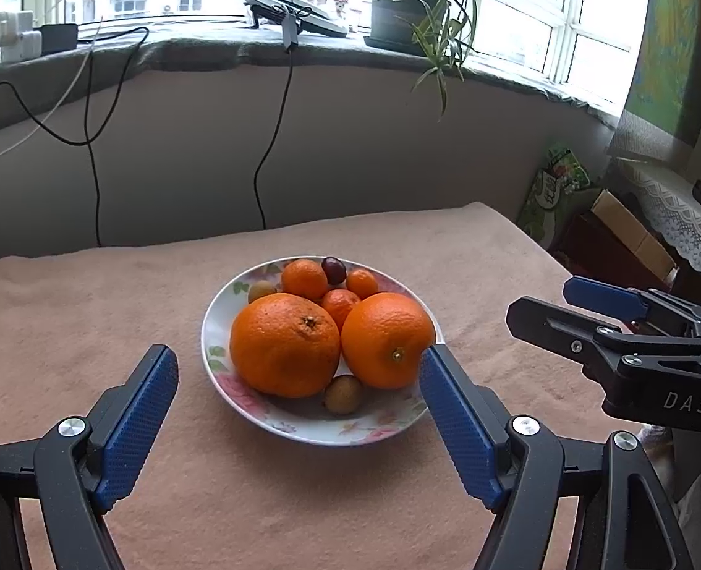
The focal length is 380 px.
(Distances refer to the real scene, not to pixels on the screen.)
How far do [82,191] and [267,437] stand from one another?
15.62 inches

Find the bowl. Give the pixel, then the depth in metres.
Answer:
(306, 430), 0.214 metres

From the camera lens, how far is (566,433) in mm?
260

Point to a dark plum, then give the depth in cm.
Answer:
(335, 269), 31.5 cm

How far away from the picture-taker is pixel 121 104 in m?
0.35

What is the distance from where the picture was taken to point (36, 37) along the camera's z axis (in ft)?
0.89

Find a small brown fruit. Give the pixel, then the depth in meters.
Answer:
[344, 394], 0.237 meters

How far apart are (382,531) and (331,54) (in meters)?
0.52

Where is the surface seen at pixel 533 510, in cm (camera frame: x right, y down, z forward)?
(3.6, 4.3, 5.7)

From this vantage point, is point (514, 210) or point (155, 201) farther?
point (514, 210)

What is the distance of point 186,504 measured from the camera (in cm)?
18.1

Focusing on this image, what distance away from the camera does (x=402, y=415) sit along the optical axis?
235 mm

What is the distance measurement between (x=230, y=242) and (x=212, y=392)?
18.4cm

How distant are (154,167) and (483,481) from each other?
48.5cm

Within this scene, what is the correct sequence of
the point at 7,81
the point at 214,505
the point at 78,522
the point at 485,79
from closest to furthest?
the point at 78,522, the point at 214,505, the point at 7,81, the point at 485,79

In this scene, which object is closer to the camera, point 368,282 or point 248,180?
point 368,282

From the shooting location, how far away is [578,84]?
1606 mm

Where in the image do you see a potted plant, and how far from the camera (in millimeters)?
(404,10), 488 millimeters

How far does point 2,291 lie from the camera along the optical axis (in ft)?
0.81

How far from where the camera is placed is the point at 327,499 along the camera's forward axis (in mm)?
202

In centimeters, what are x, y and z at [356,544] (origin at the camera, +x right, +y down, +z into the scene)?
(0.9, 15.0, 18.3)
